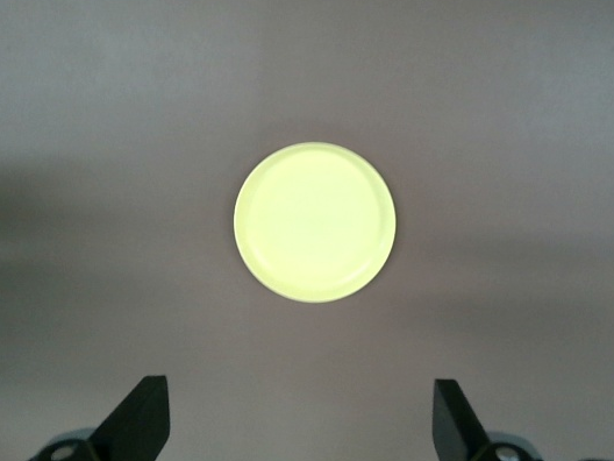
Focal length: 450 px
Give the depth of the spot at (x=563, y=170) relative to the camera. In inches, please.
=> The depth is 19.4 inches.
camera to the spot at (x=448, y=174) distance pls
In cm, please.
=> The spot at (x=448, y=174) sits about 50.4 centimeters away.
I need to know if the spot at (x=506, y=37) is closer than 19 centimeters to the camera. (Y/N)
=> N
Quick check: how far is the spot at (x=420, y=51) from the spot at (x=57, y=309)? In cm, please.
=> Looks like 52.5 centimeters.
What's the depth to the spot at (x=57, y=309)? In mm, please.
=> Depth: 570 millimeters.
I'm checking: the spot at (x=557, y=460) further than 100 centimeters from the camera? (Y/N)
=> N
